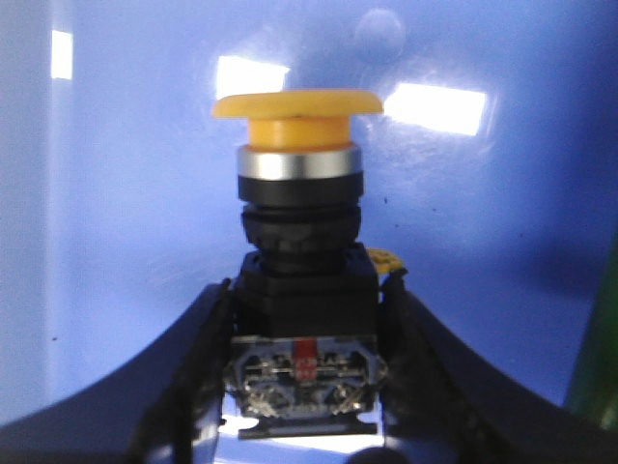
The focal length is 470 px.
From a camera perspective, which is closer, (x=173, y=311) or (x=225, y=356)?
(x=225, y=356)

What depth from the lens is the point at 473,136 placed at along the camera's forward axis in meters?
0.161

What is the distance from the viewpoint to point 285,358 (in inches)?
4.43

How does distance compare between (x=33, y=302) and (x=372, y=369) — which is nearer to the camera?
(x=372, y=369)

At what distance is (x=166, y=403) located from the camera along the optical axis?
0.071m

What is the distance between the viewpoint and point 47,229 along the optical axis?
0.576 feet

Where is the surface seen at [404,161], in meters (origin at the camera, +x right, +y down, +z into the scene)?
(0.033, -0.017, 0.165)

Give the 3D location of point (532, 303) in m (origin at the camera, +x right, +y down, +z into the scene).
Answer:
(0.080, 0.033, 0.172)

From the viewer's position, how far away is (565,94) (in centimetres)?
15.5

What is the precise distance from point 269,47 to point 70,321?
0.130 metres

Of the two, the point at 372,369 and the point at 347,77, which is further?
the point at 347,77

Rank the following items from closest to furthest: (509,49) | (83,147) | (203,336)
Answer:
(203,336)
(509,49)
(83,147)

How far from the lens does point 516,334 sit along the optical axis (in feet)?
0.576

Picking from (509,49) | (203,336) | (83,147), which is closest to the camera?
(203,336)

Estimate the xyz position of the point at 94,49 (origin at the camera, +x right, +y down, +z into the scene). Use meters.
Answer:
(-0.075, -0.056, 0.167)

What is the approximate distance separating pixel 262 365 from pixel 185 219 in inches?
3.19

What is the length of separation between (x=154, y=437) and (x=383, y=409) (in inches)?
2.75

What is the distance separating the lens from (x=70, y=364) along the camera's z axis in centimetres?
19.3

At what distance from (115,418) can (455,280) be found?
13.4 centimetres

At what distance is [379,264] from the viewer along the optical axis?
0.458ft

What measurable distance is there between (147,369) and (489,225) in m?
0.127

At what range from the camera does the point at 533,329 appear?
174 mm
